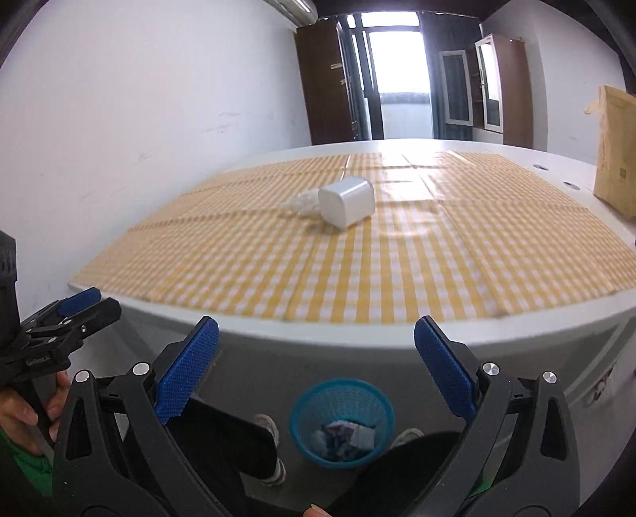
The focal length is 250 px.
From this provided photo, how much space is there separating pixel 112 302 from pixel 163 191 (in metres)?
0.789

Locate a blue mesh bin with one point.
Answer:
(341,421)

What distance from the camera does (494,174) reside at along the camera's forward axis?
497 mm

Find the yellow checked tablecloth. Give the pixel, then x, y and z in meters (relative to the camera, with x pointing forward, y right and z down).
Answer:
(398, 258), at (0.265, 0.093, 0.007)

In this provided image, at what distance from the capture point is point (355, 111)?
2.384m

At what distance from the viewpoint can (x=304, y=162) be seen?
2.701ft

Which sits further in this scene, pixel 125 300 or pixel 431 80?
pixel 431 80

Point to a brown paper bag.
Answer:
[616, 159]

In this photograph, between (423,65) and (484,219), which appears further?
(423,65)

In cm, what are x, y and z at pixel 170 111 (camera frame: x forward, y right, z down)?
(72.0, -57.2, -55.2)

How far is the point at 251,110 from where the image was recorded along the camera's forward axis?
4.266 feet

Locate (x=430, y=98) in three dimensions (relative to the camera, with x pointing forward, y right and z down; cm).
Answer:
(263.0, 159.7, -213.0)

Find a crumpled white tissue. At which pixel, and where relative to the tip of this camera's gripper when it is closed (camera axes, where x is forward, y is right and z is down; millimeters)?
[299, 203], offset (275, -27, -119)

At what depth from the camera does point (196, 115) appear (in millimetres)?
864

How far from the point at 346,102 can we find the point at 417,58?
5.759 ft

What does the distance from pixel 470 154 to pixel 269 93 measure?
143.9cm

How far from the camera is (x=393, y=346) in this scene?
17.1 centimetres

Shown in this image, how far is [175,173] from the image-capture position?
31.69 inches

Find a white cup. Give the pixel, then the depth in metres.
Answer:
(346, 201), 0.317 metres

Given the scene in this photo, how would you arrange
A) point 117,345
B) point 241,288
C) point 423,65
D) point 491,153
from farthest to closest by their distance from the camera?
point 423,65, point 491,153, point 117,345, point 241,288

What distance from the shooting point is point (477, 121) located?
2.200m

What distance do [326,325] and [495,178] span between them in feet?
1.877
